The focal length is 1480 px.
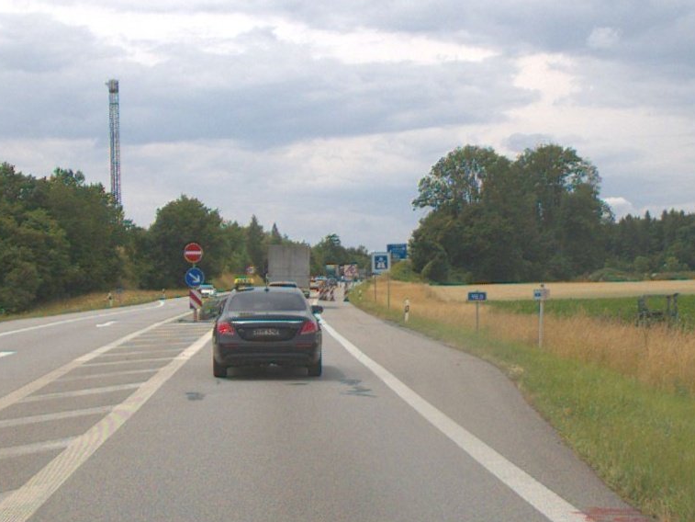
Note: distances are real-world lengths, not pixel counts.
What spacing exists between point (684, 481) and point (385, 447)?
4111 millimetres

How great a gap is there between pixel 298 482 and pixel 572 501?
216 centimetres

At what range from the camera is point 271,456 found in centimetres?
1314

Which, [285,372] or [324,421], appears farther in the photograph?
[285,372]

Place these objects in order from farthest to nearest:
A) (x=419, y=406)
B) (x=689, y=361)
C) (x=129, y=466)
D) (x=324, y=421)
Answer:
(x=689, y=361) → (x=419, y=406) → (x=324, y=421) → (x=129, y=466)

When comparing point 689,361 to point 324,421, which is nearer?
point 324,421

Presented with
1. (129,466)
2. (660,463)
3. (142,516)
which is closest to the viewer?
(142,516)

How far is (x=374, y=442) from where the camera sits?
14.4m

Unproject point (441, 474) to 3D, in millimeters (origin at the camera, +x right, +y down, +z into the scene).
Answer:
(751, 1644, 11980)

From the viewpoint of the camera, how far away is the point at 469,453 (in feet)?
44.3

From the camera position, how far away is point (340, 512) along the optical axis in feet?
32.3

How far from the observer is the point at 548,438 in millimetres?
14940

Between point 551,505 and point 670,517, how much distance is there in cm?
84

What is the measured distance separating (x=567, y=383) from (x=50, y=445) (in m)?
9.50

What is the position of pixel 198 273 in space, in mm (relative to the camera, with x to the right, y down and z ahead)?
(-6128, 488, 60852)

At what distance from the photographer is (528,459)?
43.2ft

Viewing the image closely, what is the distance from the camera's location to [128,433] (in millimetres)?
14966

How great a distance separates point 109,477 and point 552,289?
65.2 feet

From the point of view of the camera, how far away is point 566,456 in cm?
1342

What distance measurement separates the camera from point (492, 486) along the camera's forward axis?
11326 millimetres

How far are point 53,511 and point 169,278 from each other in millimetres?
50974

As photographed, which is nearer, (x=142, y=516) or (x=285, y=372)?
(x=142, y=516)

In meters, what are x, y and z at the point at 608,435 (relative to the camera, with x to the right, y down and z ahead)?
(2.50, 1.60, 14.39)
